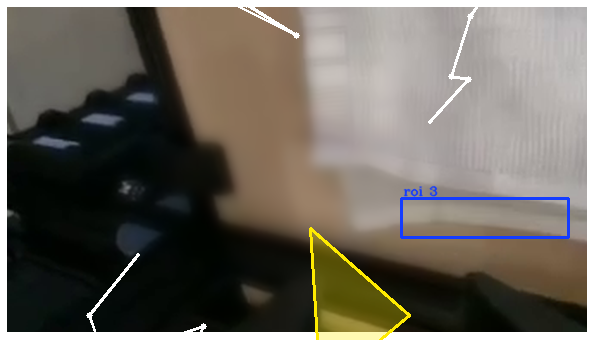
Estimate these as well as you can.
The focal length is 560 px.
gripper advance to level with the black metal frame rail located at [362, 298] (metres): 0.112
